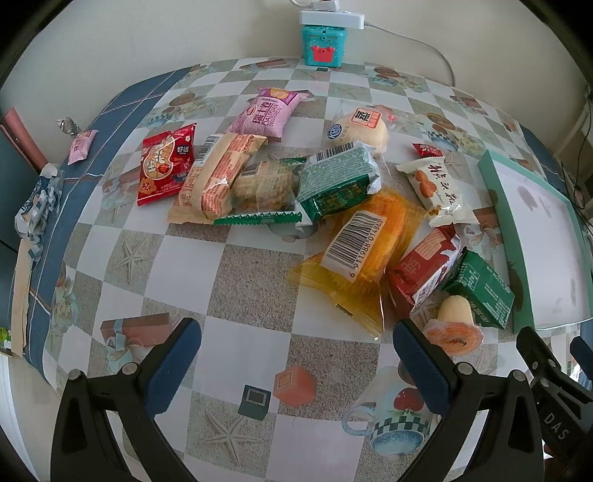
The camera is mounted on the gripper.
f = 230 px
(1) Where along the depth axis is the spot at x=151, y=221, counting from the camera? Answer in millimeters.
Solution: 198 mm, roughly.
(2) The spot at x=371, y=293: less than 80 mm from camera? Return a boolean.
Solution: False
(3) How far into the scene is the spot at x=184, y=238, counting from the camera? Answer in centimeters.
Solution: Estimated at 18.9 cm.
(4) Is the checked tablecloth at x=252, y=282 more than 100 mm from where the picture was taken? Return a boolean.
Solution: True
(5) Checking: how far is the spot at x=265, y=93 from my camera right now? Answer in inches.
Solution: Roughly 8.6 in from the viewpoint.
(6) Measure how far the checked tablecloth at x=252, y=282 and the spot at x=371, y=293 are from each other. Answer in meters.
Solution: Roughly 0.088 m in a straight line.
